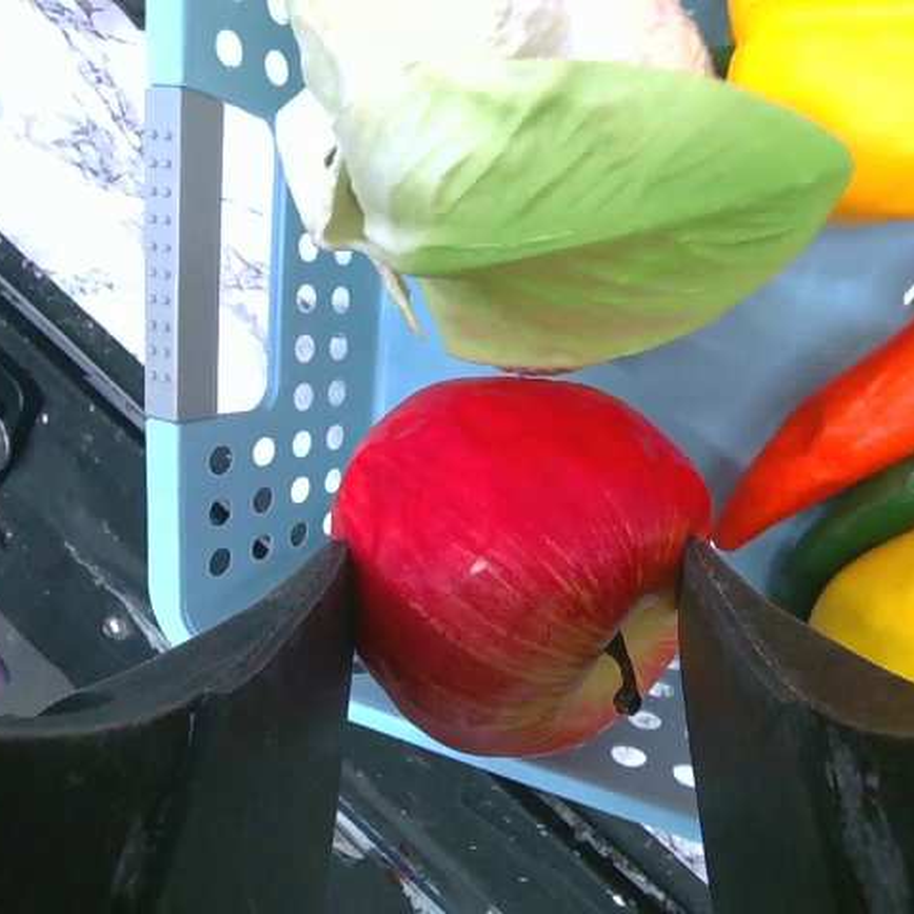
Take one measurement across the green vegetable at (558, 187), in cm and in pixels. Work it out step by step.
Real span ≈ 4.8 cm
Edges: (537, 368), (574, 62)
Apparent span = √((574 − 537)² + (368 − 62)²) = 308 px
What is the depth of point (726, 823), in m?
0.100
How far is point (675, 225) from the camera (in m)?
0.105
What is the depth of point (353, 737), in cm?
12.1
